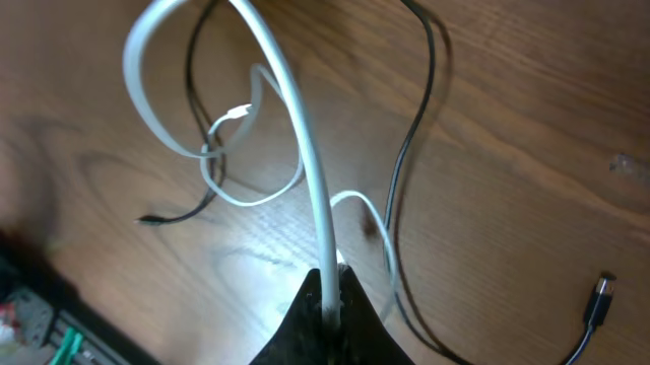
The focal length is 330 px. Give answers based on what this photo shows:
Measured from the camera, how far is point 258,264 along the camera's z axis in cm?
34.7

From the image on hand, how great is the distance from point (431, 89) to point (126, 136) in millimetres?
336

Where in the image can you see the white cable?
(325, 238)

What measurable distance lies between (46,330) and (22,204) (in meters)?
0.17

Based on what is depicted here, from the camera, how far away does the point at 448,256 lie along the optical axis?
0.968 ft

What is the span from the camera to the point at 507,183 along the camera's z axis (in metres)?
0.28

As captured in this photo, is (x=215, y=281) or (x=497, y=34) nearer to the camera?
(x=497, y=34)

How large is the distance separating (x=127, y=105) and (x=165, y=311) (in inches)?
9.58

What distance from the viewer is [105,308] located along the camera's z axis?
1.346 feet

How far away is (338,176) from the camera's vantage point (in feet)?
1.04

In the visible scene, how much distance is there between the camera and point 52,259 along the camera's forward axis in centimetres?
42.7

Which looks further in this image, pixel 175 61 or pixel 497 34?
pixel 175 61

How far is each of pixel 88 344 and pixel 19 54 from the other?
1.220 ft

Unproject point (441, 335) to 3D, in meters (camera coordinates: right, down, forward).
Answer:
(0.110, 0.142, 0.302)

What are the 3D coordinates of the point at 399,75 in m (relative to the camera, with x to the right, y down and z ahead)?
(0.070, -0.095, 0.295)

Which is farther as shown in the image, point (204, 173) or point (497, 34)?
point (204, 173)

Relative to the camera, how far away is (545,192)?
0.27m

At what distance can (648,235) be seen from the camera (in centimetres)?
25.4
